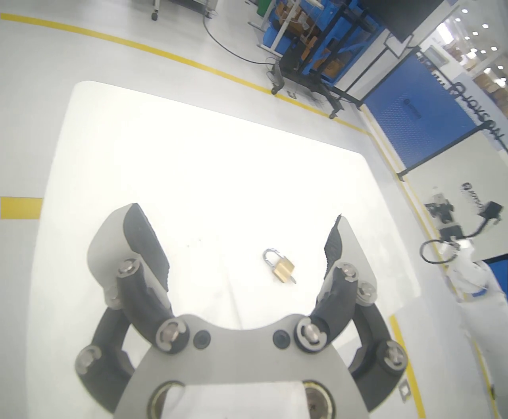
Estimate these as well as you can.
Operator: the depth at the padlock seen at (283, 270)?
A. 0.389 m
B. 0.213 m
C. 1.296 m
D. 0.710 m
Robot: A
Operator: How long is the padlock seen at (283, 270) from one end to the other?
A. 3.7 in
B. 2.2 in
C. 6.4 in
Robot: A
